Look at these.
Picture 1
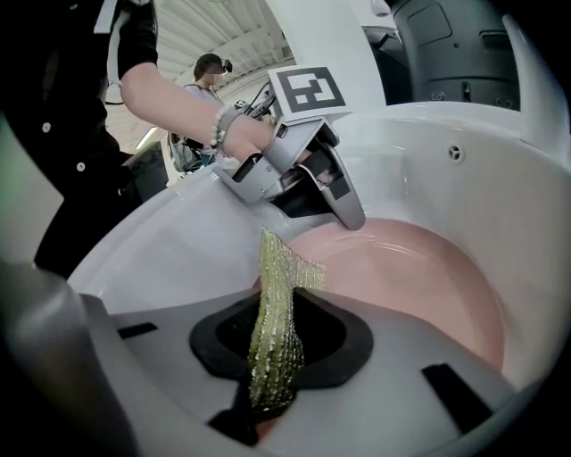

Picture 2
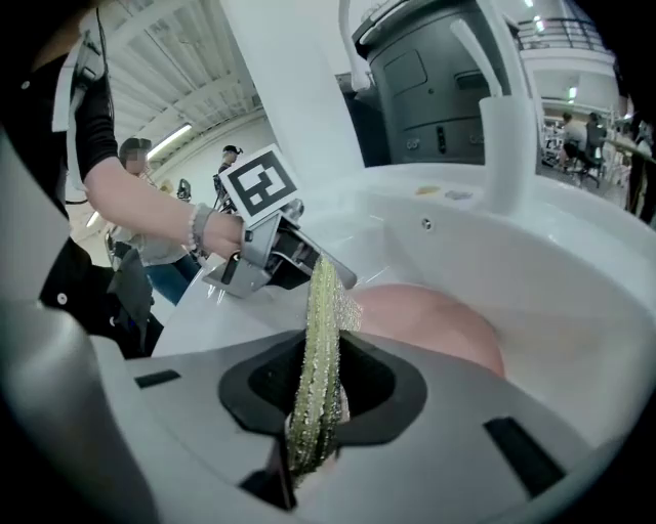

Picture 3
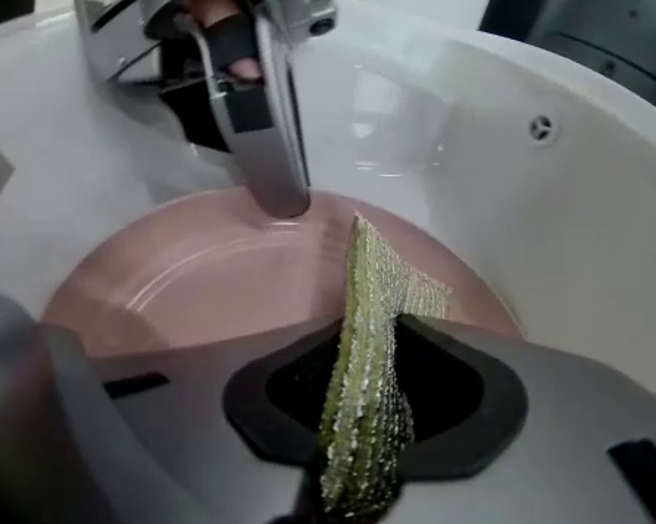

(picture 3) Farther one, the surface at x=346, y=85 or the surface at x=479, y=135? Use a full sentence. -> Seen from the camera, of the surface at x=346, y=85 and the surface at x=479, y=135 the further one is the surface at x=346, y=85.
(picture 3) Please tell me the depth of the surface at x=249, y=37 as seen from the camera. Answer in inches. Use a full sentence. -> The camera's distance to the surface at x=249, y=37 comes out to 2.4 inches.
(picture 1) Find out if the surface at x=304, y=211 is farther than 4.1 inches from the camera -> Yes
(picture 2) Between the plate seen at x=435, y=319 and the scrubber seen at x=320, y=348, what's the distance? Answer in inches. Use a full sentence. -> The 3D distance between the plate seen at x=435, y=319 and the scrubber seen at x=320, y=348 comes to 7.5 inches.
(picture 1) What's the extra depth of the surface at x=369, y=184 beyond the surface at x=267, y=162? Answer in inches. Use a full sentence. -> Depth-wise, the surface at x=369, y=184 exceeds the surface at x=267, y=162 by 3.5 inches.
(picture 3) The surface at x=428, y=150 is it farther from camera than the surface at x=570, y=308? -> Yes
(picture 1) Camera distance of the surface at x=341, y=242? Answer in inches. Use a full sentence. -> In camera coordinates, the surface at x=341, y=242 has a depth of 6.5 inches.
